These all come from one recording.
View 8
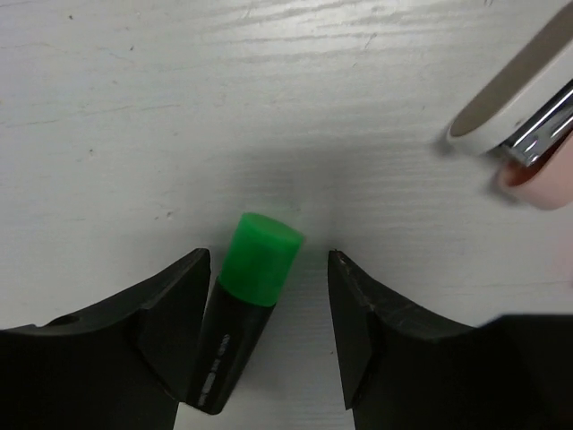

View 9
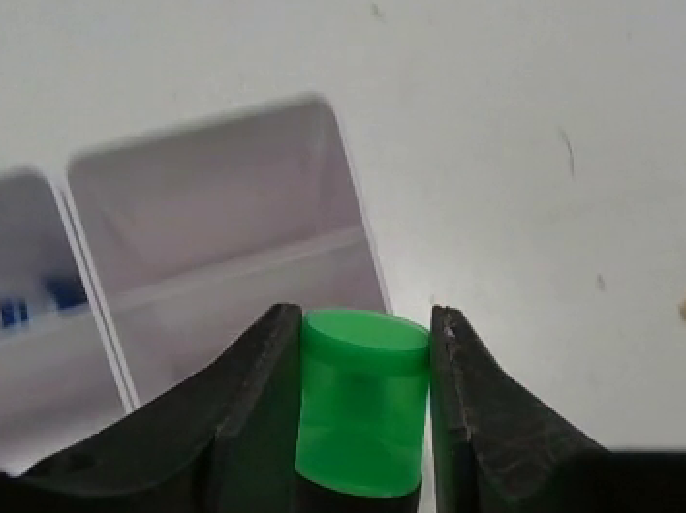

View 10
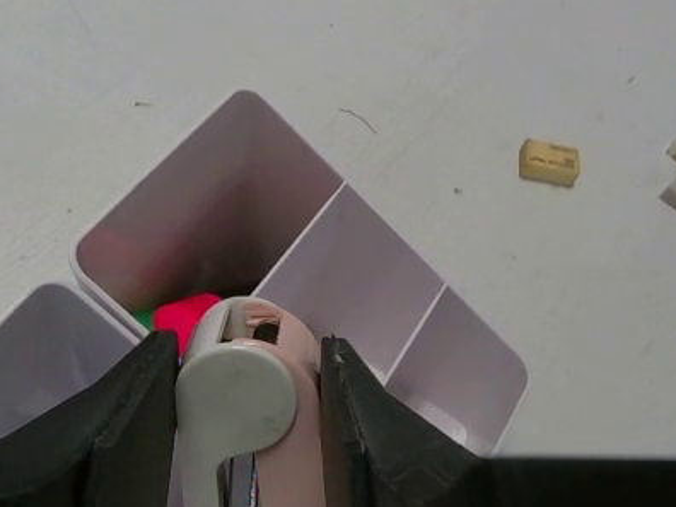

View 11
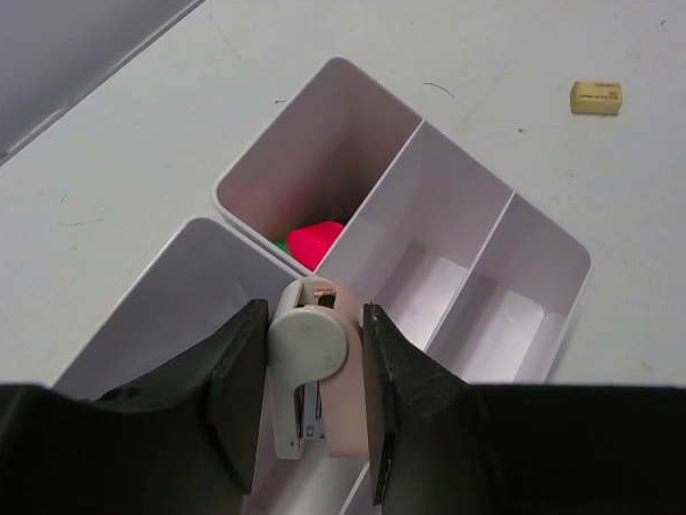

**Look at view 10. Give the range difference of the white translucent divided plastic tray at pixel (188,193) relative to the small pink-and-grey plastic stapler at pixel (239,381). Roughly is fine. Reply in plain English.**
The distance from the camera to the white translucent divided plastic tray at pixel (188,193) exceeds that to the small pink-and-grey plastic stapler at pixel (239,381) by 4 in.

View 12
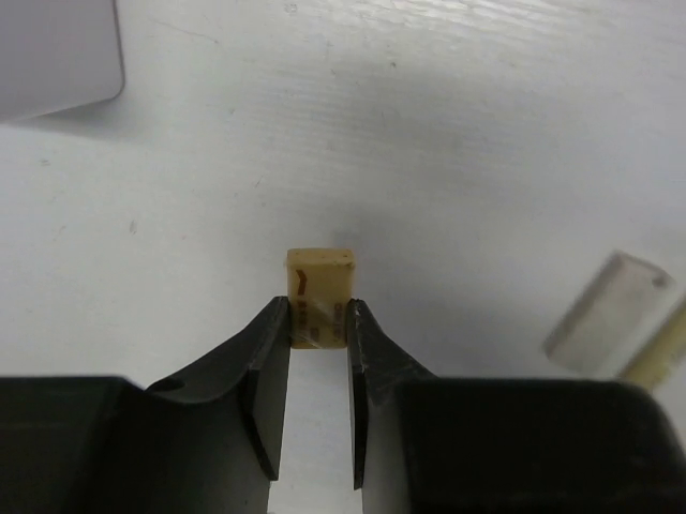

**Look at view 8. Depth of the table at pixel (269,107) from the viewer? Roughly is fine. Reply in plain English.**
Seen from the camera, the table at pixel (269,107) lies at a depth of 5 in.

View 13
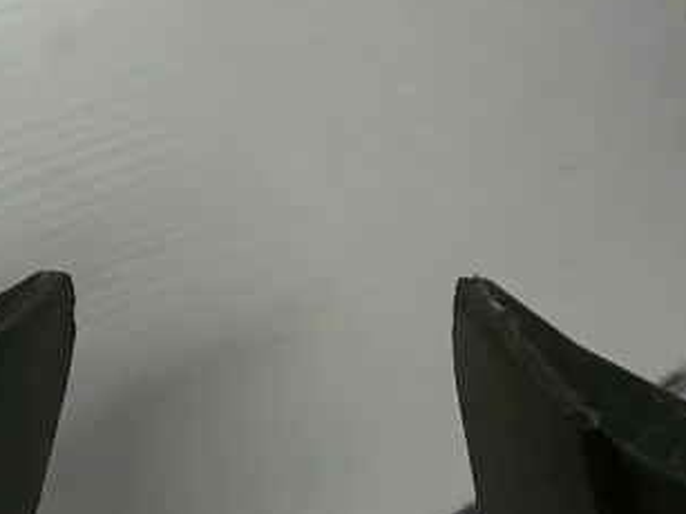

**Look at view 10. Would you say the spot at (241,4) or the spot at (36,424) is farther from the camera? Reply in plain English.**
Between the spot at (241,4) and the spot at (36,424), the object deeper in the scene is the spot at (241,4).

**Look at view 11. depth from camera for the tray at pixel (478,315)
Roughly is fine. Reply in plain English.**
The distance between the lens and the tray at pixel (478,315) is 11 in.

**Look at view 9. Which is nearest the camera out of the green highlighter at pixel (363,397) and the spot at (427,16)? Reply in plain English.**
The green highlighter at pixel (363,397) and the spot at (427,16) differ in depth, and the closer of them is the green highlighter at pixel (363,397).

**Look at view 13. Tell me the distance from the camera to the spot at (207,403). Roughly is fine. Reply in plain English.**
The spot at (207,403) sits 11 in from the camera.

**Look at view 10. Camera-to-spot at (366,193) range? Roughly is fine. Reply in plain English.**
The spot at (366,193) has a depth from the camera of 16 in.

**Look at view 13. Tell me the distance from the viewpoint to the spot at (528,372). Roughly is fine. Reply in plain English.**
The image puts the spot at (528,372) at a depth of 4 in.

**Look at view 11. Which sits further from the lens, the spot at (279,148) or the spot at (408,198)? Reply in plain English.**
In terms of distance to the camera, between the spot at (408,198) and the spot at (279,148) the larger belongs to the spot at (408,198).

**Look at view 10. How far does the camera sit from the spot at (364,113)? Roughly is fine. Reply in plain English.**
In camera coordinates, the spot at (364,113) has a depth of 17 in.

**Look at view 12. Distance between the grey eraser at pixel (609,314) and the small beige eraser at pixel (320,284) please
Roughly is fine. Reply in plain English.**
In the real scene, the grey eraser at pixel (609,314) and the small beige eraser at pixel (320,284) are separated by 5 in, point to point.

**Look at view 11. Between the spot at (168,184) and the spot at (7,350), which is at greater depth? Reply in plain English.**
Between the spot at (168,184) and the spot at (7,350), the greater distance from the camera belongs to the spot at (168,184).

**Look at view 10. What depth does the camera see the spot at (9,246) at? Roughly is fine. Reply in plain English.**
Along the camera's viewing axis, the spot at (9,246) is 13 in out.

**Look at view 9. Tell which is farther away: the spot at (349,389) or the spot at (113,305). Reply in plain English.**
Seen from the camera, of the spot at (349,389) and the spot at (113,305) the further one is the spot at (113,305).

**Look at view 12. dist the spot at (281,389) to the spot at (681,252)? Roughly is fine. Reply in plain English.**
As the crow flies, the spot at (281,389) to the spot at (681,252) is 6 in.

